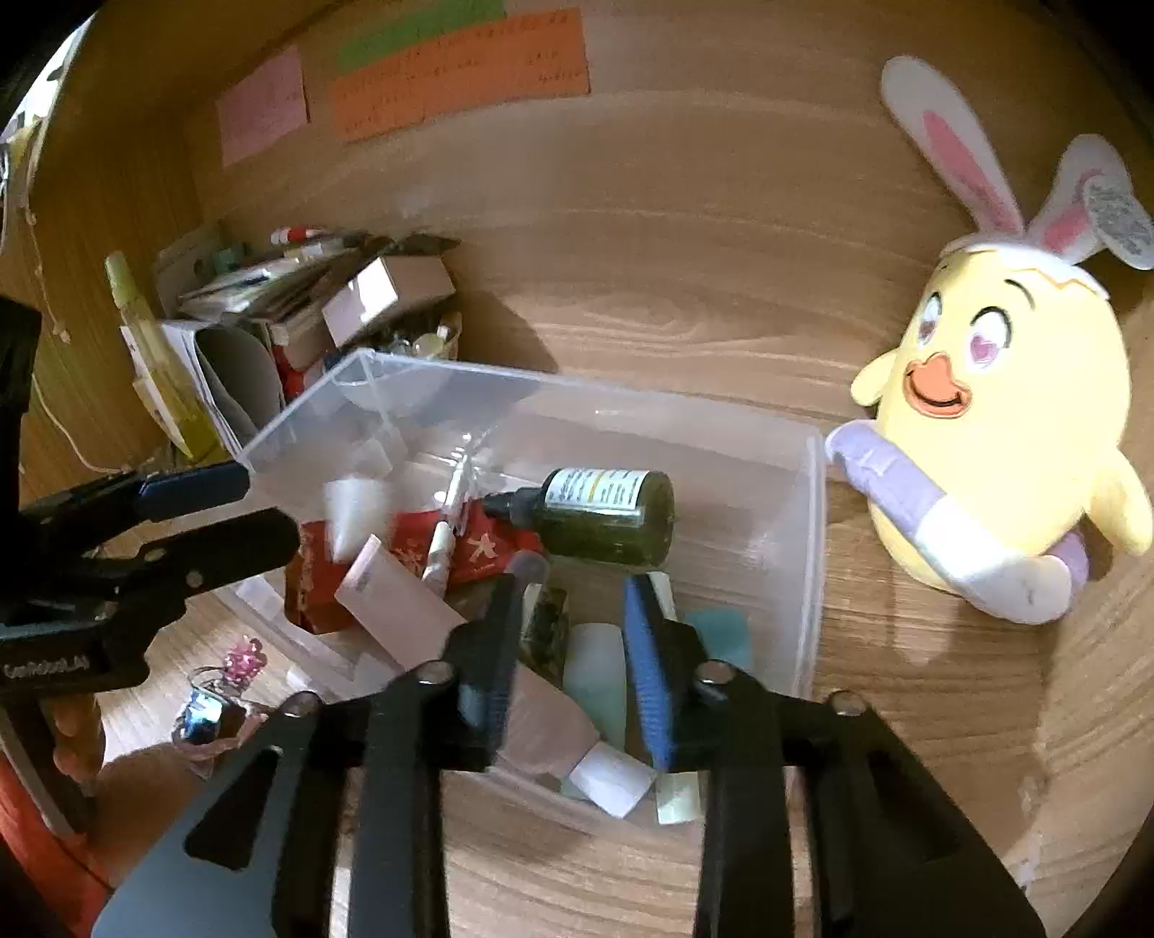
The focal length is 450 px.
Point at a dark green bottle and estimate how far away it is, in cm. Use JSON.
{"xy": [614, 516], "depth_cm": 17.8}
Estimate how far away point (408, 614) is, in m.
0.157
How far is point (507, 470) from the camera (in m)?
0.263
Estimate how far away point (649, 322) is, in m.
0.289
